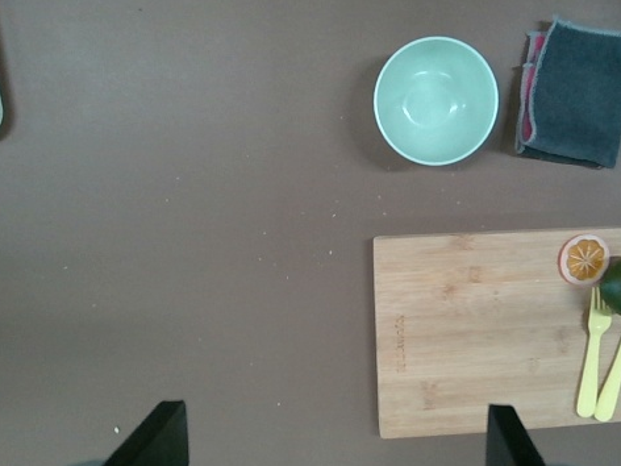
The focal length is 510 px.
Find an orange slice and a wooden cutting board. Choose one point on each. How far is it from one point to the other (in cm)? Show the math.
Orange slice: pixel (584, 256), depth ~ 55.8 cm
Wooden cutting board: pixel (482, 321), depth ~ 56.9 cm
Gap in the image plane ~ 13.3 cm
Depth gap = 56.9 - 55.8 = 1.1 cm
Distance = sqrt(gap in the image plane**2 + depth gap**2) = sqrt(13.3**2 + 1.1**2) = 13.3 cm
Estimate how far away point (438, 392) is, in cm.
58.2
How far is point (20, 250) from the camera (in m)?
0.54
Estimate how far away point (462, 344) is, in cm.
57.2
